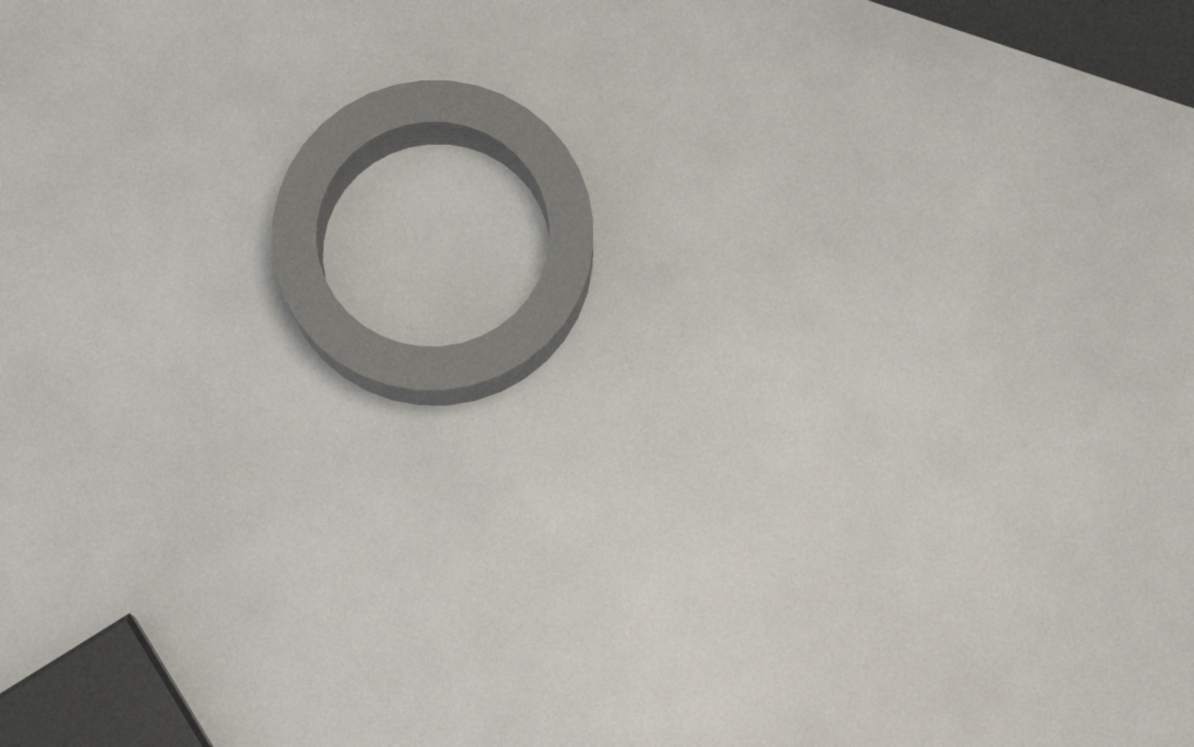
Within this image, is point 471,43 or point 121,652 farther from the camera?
point 471,43

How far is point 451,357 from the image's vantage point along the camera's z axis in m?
0.822

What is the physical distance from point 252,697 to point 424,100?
202mm

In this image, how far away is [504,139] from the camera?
2.752 ft

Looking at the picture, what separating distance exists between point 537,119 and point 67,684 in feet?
0.776

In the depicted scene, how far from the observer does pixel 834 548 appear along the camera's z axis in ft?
2.736

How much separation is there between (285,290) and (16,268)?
97mm

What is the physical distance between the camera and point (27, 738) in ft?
2.633

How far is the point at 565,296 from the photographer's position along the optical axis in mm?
827

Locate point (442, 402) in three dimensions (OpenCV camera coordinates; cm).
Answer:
(-5.1, 1.0, 83.9)

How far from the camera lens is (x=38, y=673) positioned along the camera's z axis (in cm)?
80.8

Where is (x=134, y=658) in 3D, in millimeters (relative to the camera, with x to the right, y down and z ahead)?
(-146, 90, 808)

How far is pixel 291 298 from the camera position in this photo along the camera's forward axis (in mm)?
826

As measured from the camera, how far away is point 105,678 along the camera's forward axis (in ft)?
2.648

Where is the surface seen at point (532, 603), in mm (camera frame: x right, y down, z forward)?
(-21, 75, 829)

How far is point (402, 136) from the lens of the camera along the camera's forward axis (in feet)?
2.788

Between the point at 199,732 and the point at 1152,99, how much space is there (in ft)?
1.250

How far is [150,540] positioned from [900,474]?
0.807 ft

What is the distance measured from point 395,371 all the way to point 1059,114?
24.3 centimetres

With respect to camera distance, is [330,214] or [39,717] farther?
[330,214]
